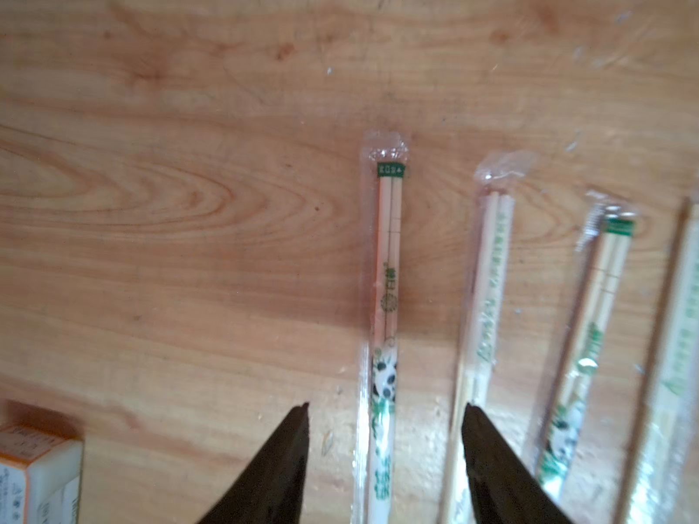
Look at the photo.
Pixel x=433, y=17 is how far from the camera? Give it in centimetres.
12.1 centimeters or so.
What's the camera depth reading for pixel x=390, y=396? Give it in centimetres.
Pixel x=390, y=396 sits about 13.5 centimeters away.
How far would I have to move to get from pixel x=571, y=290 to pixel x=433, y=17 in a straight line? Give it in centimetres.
About 12.6 centimeters apart.
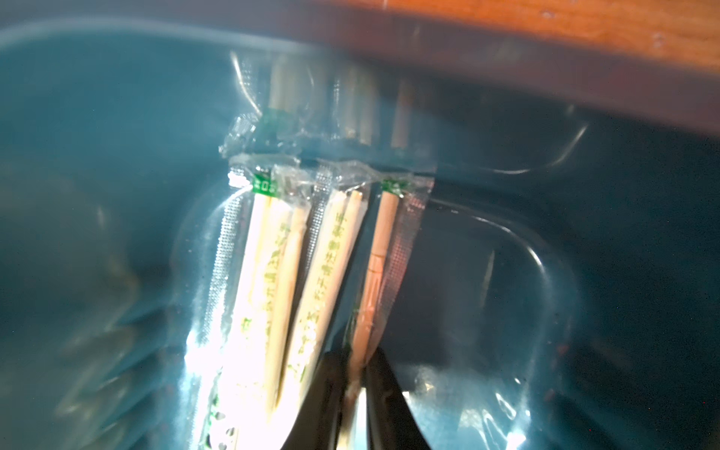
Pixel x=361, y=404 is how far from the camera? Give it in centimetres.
8.9 centimeters or so.
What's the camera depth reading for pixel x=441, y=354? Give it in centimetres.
Pixel x=441, y=354 sits about 9.4 centimeters away.
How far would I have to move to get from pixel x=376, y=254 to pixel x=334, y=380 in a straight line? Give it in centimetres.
About 4.0 centimeters apart.
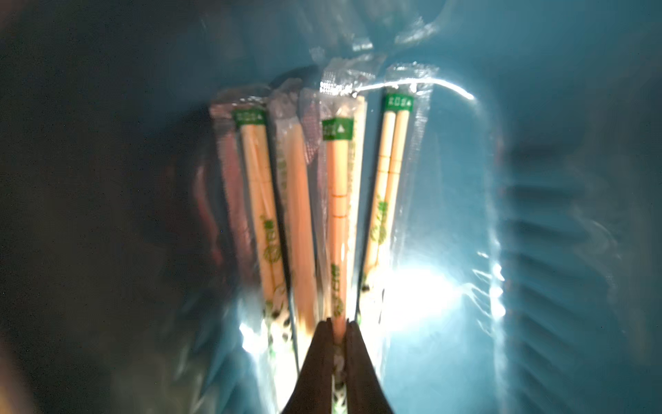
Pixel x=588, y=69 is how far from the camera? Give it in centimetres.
6.4 centimeters or so.
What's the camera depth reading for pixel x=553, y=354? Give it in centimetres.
Pixel x=553, y=354 sits about 10.5 centimeters away.
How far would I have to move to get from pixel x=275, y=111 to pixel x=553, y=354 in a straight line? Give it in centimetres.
About 15.9 centimeters apart.
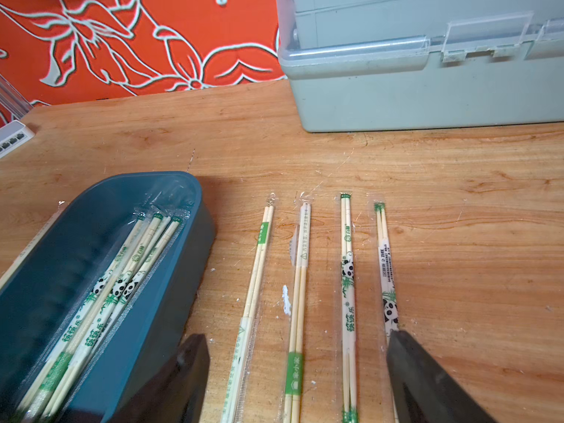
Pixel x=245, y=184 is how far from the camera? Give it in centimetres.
35.0 centimeters or so.
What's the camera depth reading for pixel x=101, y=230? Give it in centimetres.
Pixel x=101, y=230 sits about 32.5 centimeters away.
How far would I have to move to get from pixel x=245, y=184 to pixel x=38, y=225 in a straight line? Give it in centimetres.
About 31.9 centimeters apart.
